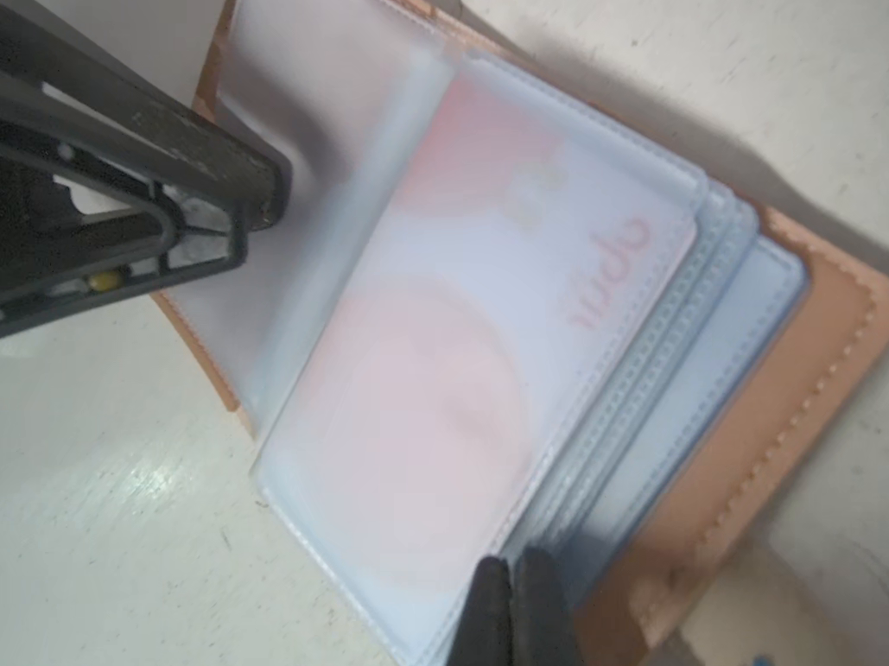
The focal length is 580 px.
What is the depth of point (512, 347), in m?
0.099
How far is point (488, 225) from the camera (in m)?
0.103
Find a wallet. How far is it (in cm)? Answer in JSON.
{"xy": [524, 343], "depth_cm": 9.8}
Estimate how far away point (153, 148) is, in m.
0.118
